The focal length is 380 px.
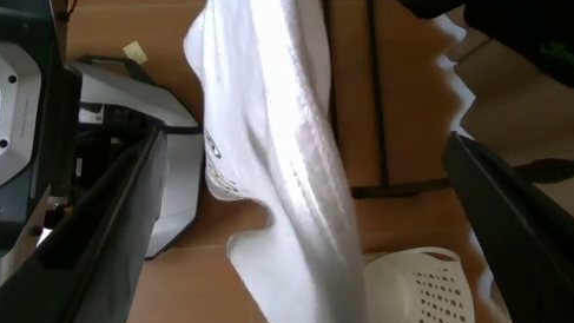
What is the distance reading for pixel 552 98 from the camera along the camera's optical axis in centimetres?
101.6

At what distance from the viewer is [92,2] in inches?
50.45

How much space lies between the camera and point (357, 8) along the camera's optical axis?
54.61 inches

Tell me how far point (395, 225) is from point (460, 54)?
60.1 cm

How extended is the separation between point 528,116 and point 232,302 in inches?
41.50

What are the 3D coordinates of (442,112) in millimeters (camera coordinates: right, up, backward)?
(559, 175, -1387)

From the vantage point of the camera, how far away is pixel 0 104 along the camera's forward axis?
347mm

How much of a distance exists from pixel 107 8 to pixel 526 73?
1316 mm

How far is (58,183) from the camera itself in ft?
1.45

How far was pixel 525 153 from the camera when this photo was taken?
1.14 metres

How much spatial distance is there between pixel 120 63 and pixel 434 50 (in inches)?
43.19

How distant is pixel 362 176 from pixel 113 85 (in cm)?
82.5

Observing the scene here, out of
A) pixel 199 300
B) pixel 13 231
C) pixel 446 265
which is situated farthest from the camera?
pixel 199 300

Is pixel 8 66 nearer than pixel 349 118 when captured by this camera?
Yes

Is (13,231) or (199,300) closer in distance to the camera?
(13,231)

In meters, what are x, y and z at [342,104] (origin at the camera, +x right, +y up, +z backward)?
(0.192, 0.198, -1.339)

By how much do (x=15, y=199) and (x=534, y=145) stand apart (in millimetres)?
1228

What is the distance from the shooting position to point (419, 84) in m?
1.39

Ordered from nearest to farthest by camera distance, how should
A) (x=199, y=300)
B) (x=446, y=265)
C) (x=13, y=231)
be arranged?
(x=13, y=231)
(x=446, y=265)
(x=199, y=300)

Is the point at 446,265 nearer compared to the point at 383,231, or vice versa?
the point at 446,265

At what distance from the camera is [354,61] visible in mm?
1362

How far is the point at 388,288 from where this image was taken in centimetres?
123.0

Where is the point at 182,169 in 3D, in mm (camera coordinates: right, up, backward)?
(-282, -21, -1023)
